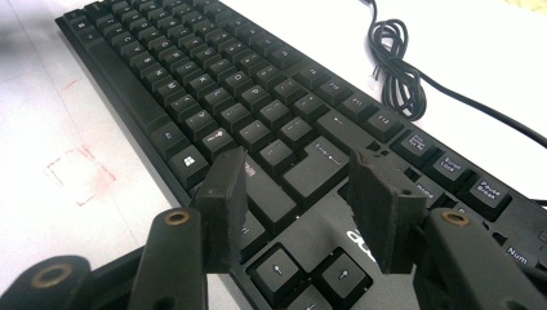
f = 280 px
How far should the jaws open to grab the Shift key @ 312,177? (Unit: cm) Digits only.
2.0
For this image, determine the depth of the Shift key @ 312,177. (Unit: cm) Digits only.
14.0
I need the actual distance from the keyboard @ 212,88 to the space bar @ 151,116, not the on-screen one. (Unit: cm) Digits only.
4.2
From this vantage point, how far off is the space bar @ 151,116? (Unit: cm) Digits only.
17.1
